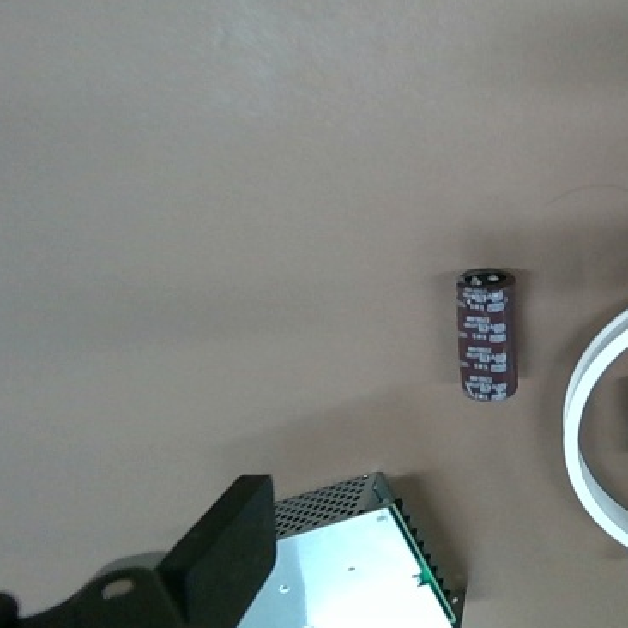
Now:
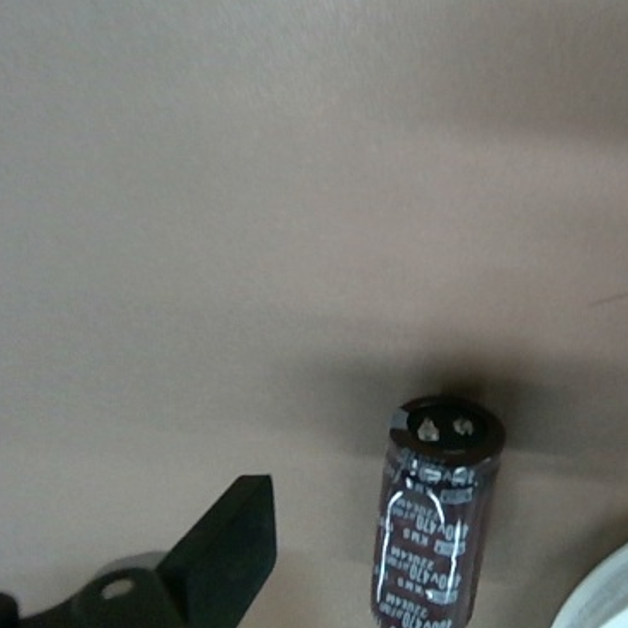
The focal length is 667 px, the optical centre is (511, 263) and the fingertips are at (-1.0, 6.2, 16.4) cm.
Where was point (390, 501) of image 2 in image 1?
[463, 322]
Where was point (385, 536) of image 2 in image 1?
[464, 342]
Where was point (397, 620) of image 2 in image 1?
[477, 388]
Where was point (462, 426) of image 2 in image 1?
[492, 278]
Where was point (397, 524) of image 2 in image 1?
[468, 332]
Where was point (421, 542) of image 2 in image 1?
[482, 338]
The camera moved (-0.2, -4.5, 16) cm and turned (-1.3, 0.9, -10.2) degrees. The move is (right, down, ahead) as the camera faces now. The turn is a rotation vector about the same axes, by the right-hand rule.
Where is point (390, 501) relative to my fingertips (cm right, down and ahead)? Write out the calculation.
In image 1: (463, 322)
Lens distortion: small
Without the rotation = (463, 322) rotated by (1.3, -0.9, 10.2) degrees = (444, 297)
Parallax in y = 297 - 501 = -204 px
Pixels from centre = 297 - 263 = 34 px
Depth = (focal length * move down - pixels from centre * move ahead) / parallax = (667 * (-4.5) - 34 * 16) / (-204) = (-3001.5 - 544) / (-204) = -3545.5 / (-204) = 17.4 cm
Right of the camera = (x - centre x) * depth / focal length = (390 - 511) * 17.4 / 667 = -3.2 cm
Down from the camera = (y - centre y) * depth / focal length = (501 - 263) * 17.4 / 667 = 6.2 cm
Offset = (right, down, depth) - fingertips = (-3.2, 6.2, 17.4) - (-1.0, 6.2, 16.4) = (-2.2, 0.0, 1.0) cm
Between the fingers? maybe
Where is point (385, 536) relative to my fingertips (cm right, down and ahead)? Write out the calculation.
In image 1: (464, 342)
Lens distortion: small
Without the rotation = (464, 342) rotated by (1.3, -0.9, 10.2) degrees = (442, 316)
Parallax in y = 316 - 536 = -220 px
Pixels from centre = 316 - 263 = 53 px
Depth = (focal length * move down - pixels from centre * move ahead) / parallax = (667 * (-4.5) - 53 * 16) / (-220) = (-3001.5 - 848) / (-220) = -3849.5 / (-220) = 17.5 cm
Right of the camera = (x - centre x) * depth / focal length = (385 - 511) * 17.5 / 667 = -3.3 cm
Down from the camera = (y - centre y) * depth / focal length = (536 - 263) * 17.5 / 667 = 7.2 cm
Offset = (right, down, depth) - fingertips = (-3.3, 7.2, 17.5) - (-1.0, 6.2, 16.4) = (-2.3, 1.0, 1.1) cm
Between the fingers? maybe
